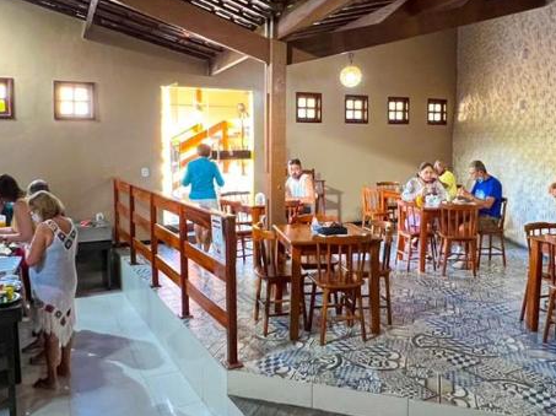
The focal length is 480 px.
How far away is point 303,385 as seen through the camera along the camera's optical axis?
310 centimetres

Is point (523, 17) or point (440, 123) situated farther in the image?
point (440, 123)

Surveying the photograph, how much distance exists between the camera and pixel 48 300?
12.8 feet

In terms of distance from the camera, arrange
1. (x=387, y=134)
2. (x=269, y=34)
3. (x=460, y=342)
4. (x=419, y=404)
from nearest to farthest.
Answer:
(x=419, y=404) → (x=460, y=342) → (x=269, y=34) → (x=387, y=134)

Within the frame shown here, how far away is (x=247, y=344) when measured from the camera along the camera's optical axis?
12.1ft

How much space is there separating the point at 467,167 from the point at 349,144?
2.29 m

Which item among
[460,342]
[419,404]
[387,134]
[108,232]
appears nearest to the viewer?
[419,404]

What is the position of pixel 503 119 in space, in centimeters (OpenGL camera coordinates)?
(373, 149, -771)

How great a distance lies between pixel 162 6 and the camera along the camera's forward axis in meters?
4.39

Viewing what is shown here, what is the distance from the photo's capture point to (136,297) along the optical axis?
5761 mm

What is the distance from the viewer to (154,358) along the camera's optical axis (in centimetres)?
452

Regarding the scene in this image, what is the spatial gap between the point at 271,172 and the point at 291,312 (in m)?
1.69

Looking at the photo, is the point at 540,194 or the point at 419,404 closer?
the point at 419,404

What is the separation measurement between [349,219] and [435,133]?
2.46m

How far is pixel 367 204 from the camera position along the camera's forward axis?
7.11 metres

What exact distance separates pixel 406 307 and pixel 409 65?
5.86 metres

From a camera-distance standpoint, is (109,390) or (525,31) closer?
(109,390)

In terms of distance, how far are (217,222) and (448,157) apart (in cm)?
721

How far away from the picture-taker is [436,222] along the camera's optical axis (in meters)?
5.80

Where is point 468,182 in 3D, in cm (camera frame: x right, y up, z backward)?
(327, 48, -810)

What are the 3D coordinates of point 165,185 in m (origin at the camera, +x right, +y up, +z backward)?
(-1.81, 0.40, -7.79)

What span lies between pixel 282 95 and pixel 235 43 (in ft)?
2.34

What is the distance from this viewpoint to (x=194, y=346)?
3.81 meters
